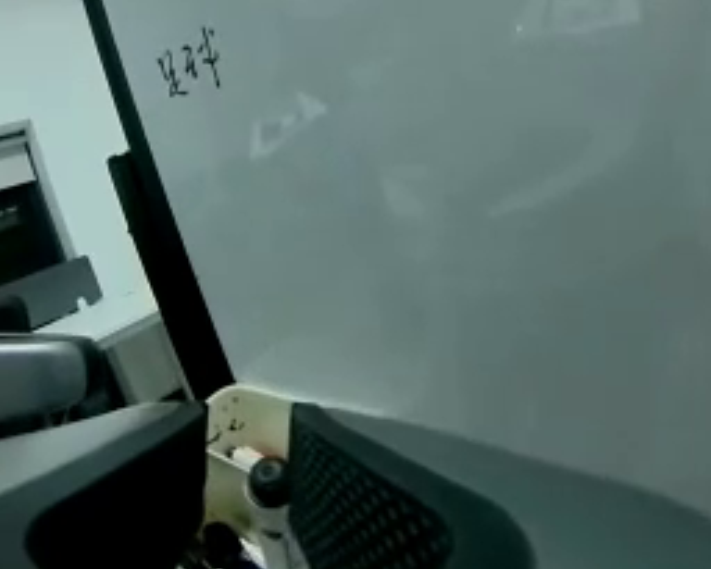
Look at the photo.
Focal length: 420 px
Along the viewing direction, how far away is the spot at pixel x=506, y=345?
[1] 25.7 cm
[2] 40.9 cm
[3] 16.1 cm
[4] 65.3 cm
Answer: 3
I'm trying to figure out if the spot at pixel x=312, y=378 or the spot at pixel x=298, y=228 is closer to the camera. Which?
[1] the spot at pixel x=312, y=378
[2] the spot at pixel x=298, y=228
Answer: 2
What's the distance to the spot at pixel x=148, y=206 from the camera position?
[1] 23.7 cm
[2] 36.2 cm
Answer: 1
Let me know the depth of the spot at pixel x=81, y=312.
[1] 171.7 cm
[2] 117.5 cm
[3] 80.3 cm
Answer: 1
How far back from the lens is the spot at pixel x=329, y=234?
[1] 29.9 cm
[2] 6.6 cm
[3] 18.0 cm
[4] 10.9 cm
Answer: 3
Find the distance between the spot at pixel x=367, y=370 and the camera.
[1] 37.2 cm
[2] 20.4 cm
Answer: 2
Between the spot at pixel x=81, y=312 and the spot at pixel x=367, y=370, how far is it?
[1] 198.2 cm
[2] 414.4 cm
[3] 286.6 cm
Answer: 1
